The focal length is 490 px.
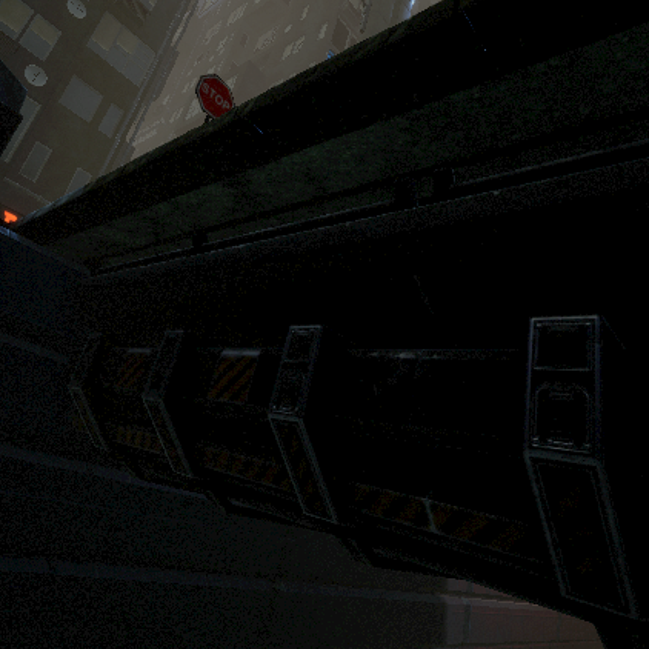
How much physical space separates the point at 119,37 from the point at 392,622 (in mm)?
20017

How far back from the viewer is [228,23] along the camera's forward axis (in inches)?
1399

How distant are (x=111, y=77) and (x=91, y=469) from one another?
16.7 metres

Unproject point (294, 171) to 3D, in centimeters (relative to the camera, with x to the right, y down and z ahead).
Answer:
(-20, -97, 297)

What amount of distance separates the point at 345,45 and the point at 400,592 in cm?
2574

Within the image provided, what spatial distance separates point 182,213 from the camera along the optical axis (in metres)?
3.84

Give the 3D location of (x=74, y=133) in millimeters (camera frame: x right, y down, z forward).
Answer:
(-8743, -6702, 15805)

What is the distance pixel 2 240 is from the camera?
4.49 metres

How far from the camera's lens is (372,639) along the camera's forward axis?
350 inches

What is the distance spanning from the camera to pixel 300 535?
7.63m

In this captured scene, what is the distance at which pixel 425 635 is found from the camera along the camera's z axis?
10145mm

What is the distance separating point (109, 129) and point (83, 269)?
14.5m

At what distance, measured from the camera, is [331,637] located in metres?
8.09

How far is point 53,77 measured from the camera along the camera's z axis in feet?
45.4

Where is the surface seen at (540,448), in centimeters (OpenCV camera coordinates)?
(75, 42, 187)

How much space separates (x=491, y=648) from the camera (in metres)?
12.8

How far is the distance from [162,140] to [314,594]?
33403mm
